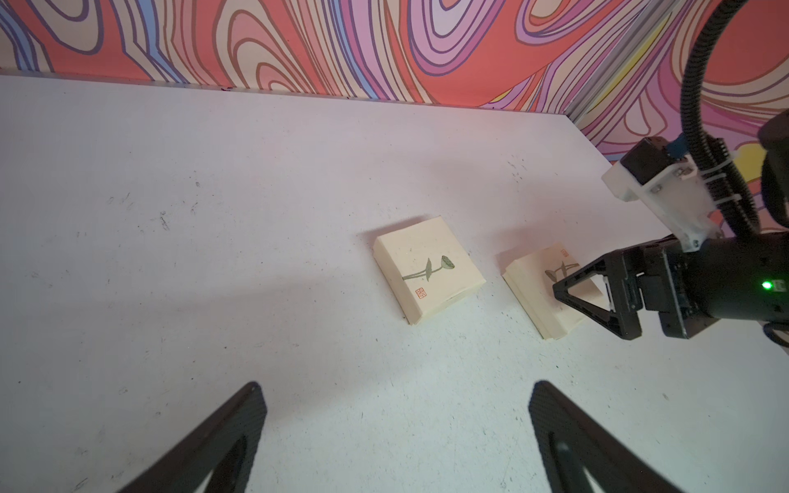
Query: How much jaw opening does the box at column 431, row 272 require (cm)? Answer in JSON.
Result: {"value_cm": 9.0}
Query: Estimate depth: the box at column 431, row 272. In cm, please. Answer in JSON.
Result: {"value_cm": 27.4}
